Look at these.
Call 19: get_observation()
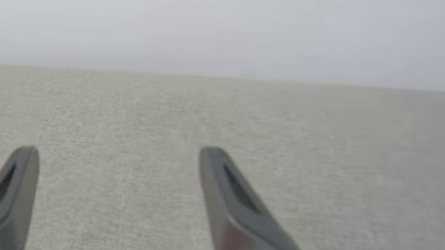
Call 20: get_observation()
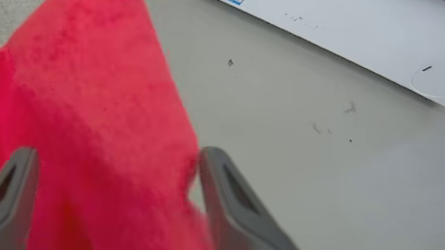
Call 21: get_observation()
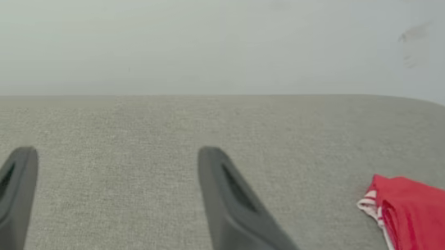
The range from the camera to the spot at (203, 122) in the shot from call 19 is 14.1 inches.
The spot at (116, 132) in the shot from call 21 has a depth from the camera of 16.3 inches.
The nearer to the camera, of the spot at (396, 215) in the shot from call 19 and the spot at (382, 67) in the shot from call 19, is the spot at (396, 215) in the shot from call 19.
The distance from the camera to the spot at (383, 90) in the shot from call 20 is 41.8 inches.
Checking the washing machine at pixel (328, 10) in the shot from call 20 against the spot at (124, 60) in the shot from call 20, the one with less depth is the spot at (124, 60) in the shot from call 20.
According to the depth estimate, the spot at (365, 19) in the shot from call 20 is 34.4 inches from the camera.
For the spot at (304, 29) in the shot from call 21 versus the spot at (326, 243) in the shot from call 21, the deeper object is the spot at (304, 29) in the shot from call 21.
